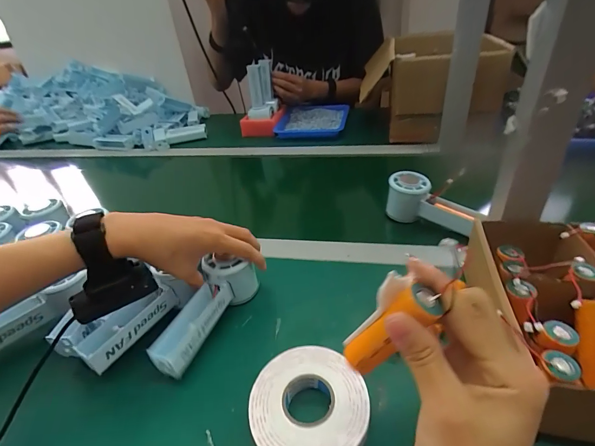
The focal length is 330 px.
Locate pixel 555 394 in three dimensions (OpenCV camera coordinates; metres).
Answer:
(0.171, 0.113, 0.217)

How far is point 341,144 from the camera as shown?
764mm

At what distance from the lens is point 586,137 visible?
1.950 ft

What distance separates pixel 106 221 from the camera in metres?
0.299

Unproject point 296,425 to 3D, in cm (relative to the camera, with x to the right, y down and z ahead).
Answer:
(-0.1, 15.9, 25.7)

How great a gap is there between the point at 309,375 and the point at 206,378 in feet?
0.352

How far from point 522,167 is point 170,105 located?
96.6 cm

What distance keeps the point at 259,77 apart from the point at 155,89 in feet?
1.272

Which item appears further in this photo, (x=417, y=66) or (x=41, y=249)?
(x=417, y=66)

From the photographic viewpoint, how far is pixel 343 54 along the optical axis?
37.08 inches

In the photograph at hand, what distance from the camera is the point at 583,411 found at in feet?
0.730

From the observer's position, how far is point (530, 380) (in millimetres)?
154

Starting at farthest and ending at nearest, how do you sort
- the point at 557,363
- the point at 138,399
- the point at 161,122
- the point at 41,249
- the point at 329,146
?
the point at 161,122 > the point at 329,146 > the point at 138,399 > the point at 41,249 > the point at 557,363

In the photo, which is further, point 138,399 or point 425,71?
point 425,71

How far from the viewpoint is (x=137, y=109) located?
0.902 metres

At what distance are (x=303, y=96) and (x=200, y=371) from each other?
0.781 m

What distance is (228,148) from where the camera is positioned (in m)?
0.801

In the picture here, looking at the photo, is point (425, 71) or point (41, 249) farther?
point (425, 71)

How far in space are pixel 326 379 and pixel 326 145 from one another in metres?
0.585

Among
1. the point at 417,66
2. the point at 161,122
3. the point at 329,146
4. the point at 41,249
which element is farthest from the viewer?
the point at 161,122

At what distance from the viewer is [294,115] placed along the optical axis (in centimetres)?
93.2

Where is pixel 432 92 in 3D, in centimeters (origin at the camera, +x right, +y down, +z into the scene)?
(26.7, -25.7, 64.7)

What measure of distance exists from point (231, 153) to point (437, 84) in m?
0.473
